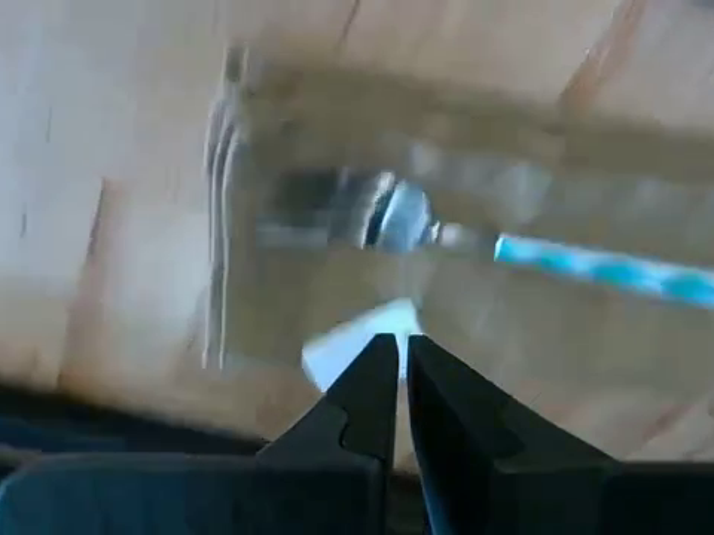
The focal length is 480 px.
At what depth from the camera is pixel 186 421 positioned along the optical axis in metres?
0.225

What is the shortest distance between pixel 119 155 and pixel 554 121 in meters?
0.147

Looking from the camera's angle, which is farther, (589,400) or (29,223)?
(589,400)

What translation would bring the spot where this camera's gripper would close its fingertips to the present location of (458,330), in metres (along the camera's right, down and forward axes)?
(0.035, 0.008, 0.102)

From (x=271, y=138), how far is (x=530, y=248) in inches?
4.19

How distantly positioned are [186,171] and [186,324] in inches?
2.65

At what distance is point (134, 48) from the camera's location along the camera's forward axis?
0.144m

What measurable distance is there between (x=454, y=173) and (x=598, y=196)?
0.186ft

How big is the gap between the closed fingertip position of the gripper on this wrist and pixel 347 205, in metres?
0.074

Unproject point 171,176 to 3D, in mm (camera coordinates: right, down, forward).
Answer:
(-63, -31, 164)

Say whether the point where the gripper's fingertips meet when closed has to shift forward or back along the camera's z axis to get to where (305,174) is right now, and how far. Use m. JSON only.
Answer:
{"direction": "forward", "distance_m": 0.052}

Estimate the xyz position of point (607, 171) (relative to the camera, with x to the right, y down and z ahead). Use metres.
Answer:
(0.091, -0.035, 0.175)

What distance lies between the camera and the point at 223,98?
0.149 metres

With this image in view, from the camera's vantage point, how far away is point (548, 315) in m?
0.212

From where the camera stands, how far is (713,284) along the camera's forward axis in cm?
20.8

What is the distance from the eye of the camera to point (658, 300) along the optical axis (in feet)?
0.689

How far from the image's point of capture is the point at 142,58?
0.477ft

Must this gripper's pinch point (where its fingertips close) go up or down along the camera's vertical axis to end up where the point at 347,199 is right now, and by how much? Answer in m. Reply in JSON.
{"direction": "up", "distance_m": 0.043}

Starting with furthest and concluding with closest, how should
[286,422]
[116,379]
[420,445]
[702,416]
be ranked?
[702,416] → [286,422] → [116,379] → [420,445]

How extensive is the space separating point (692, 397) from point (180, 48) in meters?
0.288

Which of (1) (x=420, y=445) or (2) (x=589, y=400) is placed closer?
(1) (x=420, y=445)

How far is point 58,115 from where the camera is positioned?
5.94 inches

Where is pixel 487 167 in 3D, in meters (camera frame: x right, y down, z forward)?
(0.045, -0.035, 0.169)

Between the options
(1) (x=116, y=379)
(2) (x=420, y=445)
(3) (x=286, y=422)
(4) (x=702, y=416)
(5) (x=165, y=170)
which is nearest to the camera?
(2) (x=420, y=445)

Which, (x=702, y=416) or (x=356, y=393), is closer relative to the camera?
(x=356, y=393)

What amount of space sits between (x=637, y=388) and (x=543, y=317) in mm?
80

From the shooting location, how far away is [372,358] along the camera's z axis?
9.0cm
